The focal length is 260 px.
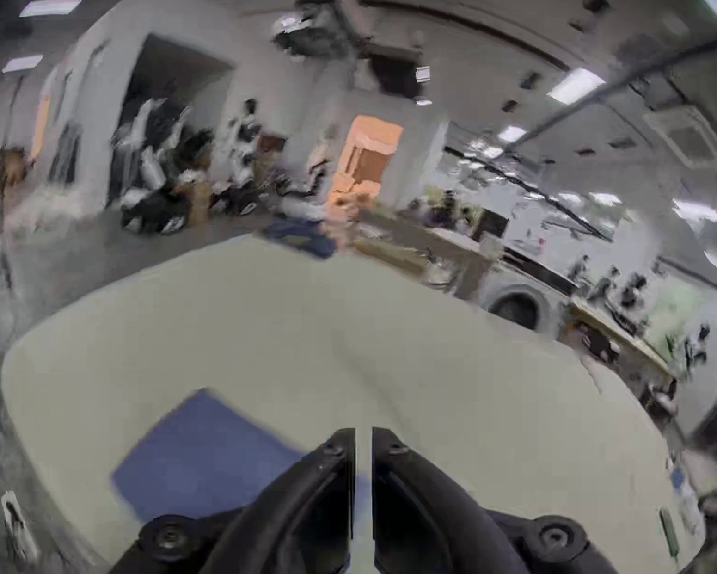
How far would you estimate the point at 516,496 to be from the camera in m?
0.258

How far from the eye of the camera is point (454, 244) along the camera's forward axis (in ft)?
4.705

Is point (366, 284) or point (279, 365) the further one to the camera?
point (366, 284)

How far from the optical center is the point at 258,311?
558 mm

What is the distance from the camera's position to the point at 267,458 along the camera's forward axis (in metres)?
0.256

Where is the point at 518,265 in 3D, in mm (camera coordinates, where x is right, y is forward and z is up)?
(892, 1300, 140)

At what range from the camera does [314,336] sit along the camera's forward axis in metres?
0.526

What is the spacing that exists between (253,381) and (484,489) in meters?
0.384

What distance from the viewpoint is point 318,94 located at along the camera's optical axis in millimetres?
5139

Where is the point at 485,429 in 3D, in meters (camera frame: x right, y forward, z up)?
(0.230, 0.390, -0.252)

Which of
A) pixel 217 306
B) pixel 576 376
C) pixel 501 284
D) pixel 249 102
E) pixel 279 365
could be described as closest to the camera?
pixel 279 365

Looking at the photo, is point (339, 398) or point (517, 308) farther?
point (517, 308)

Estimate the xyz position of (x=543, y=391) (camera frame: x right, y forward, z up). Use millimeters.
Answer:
(502, 556, -269)

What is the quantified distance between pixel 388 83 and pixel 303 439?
233.42 inches

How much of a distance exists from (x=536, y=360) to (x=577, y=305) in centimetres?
89.9

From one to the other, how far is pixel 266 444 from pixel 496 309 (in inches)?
58.33

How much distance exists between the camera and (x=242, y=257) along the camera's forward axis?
84.3cm

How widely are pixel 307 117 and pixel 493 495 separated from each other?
22.429 feet

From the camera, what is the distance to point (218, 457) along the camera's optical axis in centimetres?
23.3

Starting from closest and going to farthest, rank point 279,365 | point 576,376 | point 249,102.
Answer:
1. point 279,365
2. point 576,376
3. point 249,102

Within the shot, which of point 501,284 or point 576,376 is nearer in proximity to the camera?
point 576,376

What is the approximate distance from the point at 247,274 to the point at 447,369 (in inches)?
23.32

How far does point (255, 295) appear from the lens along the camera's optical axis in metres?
0.622
